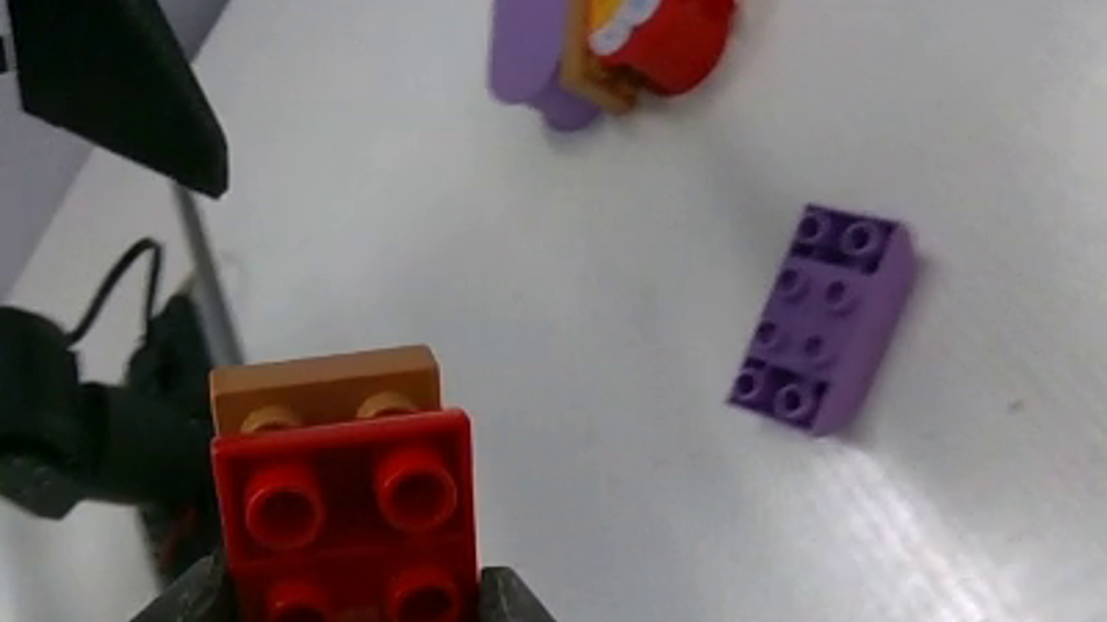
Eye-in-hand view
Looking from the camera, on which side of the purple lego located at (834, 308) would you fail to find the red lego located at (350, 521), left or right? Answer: Right
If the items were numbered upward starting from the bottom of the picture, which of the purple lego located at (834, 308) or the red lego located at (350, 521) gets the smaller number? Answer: The red lego
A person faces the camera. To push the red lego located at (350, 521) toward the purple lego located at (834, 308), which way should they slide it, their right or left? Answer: Left
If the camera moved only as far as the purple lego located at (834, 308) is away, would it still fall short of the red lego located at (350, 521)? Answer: No
